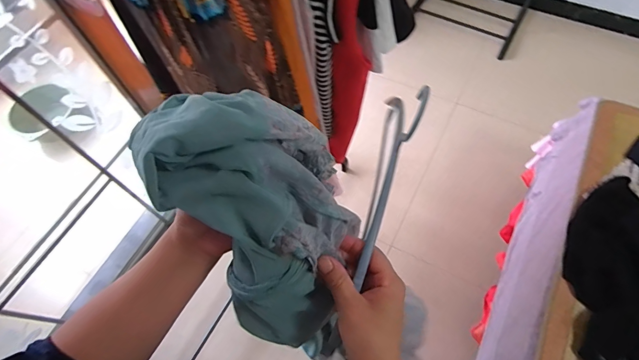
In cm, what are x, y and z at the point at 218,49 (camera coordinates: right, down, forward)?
(-15.9, -20.4, 58.4)

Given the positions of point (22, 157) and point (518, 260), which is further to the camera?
point (22, 157)

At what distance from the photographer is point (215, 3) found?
0.499 meters

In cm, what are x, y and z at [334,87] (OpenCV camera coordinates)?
(3.3, -19.7, 78.7)

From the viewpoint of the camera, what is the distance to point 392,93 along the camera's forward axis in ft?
5.904

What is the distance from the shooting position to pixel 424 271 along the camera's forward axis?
1376 millimetres

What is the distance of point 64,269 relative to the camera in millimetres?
1067

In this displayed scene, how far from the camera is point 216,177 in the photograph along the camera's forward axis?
27.5 cm

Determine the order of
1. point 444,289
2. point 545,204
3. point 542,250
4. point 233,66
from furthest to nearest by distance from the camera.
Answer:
point 444,289
point 545,204
point 542,250
point 233,66

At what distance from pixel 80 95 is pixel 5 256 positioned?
102.5 centimetres

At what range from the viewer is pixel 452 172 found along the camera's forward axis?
1.577 metres

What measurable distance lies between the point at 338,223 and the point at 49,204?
1868mm

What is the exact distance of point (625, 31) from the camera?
184.8cm

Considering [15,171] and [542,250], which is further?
[15,171]

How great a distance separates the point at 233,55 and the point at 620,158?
1009mm

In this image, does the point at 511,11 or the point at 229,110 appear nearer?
the point at 229,110

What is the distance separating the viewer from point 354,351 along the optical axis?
0.328 m

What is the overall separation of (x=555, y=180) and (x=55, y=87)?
1378mm

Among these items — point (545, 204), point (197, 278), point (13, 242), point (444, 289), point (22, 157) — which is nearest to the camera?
point (197, 278)

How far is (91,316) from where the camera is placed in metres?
0.361

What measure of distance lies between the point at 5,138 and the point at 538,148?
2286 millimetres

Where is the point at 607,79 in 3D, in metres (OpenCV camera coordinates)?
(1.353, -0.468, 1.703)

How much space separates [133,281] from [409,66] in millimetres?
1725
